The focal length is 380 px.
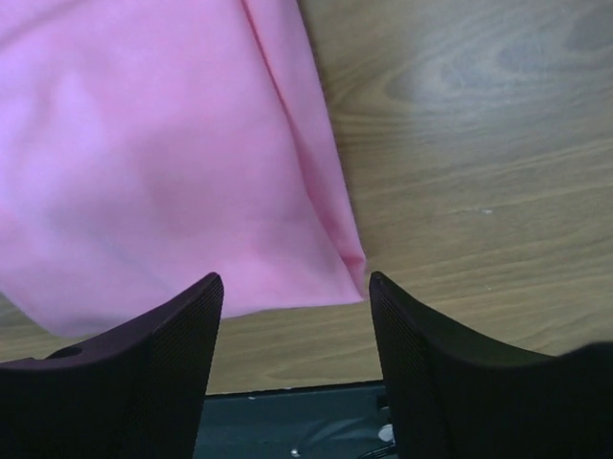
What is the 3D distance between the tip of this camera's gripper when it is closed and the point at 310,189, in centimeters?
4.6

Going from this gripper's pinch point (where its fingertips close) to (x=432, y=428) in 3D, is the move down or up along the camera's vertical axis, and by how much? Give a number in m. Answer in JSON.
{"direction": "down", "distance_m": 0.021}

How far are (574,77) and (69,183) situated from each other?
0.218 m

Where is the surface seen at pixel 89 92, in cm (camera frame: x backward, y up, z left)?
(-14.7, 5.5, 8.7)

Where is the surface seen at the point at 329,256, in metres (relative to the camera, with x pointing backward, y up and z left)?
(-0.181, -0.012, -0.010)

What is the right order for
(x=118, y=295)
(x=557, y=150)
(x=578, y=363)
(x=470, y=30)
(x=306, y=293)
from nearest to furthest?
(x=578, y=363), (x=470, y=30), (x=557, y=150), (x=306, y=293), (x=118, y=295)

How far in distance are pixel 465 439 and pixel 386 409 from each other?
0.757 feet

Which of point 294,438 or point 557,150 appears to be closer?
point 557,150

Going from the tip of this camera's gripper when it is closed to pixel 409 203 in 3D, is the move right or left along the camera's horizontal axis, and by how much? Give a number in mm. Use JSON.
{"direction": "right", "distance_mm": 53}

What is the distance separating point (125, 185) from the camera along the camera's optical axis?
0.565 ft

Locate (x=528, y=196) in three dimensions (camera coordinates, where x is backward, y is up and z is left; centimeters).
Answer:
(-16.9, 1.6, -9.9)

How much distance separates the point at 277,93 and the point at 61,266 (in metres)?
0.158

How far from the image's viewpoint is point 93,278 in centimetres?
21.3

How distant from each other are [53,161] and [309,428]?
0.264 m

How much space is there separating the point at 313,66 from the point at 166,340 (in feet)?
0.368

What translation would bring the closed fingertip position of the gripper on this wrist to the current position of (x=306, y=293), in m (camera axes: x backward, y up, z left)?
(-0.040, -0.011, -0.004)

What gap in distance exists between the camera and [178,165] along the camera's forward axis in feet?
0.542

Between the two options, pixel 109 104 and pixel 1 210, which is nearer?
pixel 109 104

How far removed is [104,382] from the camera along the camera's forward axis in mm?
66

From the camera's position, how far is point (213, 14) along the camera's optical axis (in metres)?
0.133

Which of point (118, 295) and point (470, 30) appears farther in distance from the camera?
point (118, 295)

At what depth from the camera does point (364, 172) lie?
17.1cm

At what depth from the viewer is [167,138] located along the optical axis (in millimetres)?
156

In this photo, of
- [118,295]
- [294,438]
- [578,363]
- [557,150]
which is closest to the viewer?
[578,363]

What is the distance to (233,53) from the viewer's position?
142 mm

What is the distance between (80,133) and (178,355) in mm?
113

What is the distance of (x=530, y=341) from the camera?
22.3 cm
